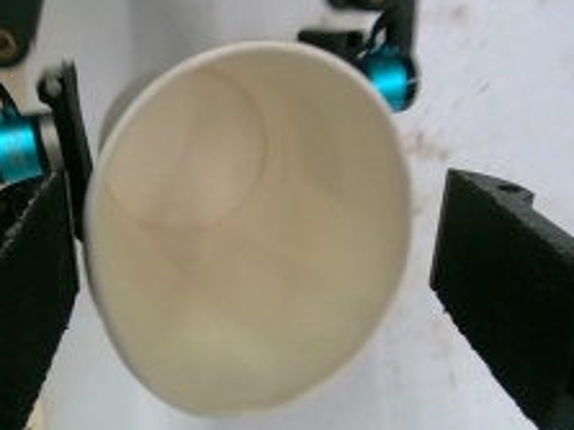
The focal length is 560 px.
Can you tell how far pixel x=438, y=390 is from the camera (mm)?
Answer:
Around 238 millimetres
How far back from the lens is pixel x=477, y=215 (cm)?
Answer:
Around 10.3 centimetres
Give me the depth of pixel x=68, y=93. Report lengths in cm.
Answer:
Around 11.3 centimetres
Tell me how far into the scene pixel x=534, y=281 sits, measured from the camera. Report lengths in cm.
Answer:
Around 8.8 centimetres
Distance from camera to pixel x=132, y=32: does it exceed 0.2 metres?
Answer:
Yes
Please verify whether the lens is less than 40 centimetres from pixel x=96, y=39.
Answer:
Yes
